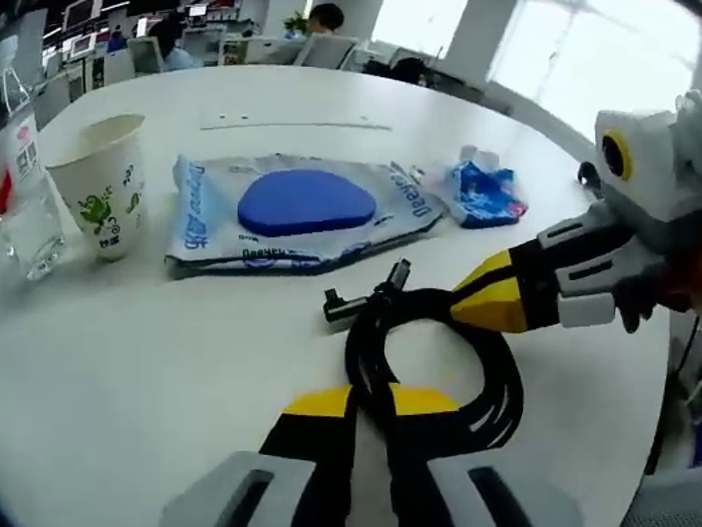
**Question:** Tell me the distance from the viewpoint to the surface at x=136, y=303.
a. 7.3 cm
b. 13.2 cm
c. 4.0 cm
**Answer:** b

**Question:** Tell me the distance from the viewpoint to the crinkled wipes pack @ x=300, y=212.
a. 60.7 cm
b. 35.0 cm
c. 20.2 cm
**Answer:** c

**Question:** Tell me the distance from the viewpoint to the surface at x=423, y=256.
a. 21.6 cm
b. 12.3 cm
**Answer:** a

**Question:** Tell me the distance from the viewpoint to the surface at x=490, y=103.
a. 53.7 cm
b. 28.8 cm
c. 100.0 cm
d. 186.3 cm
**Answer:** d

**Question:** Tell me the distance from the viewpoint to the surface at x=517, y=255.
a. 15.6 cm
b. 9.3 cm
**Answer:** a

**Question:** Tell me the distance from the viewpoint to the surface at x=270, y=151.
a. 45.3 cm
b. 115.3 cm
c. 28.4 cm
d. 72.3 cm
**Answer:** c

